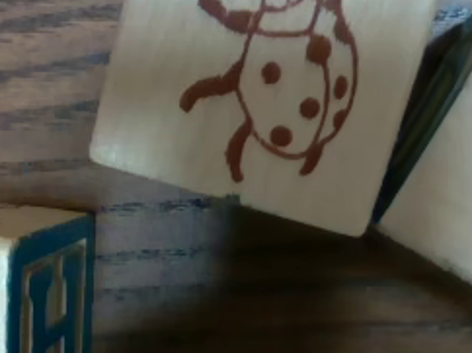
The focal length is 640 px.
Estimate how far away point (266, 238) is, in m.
0.095
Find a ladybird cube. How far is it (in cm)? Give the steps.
Location: (283, 0)
Endpoints: (125, 3), (410, 85)
Apparent size = √((410 - 125)² + (85 - 3)²) = 297 px
Physical size ≈ 2.9 cm
Depth = focal length · physical size / apparent size = 640 · 2.9 / 297 = 6.2 cm
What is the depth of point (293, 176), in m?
0.063
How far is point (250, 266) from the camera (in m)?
0.096
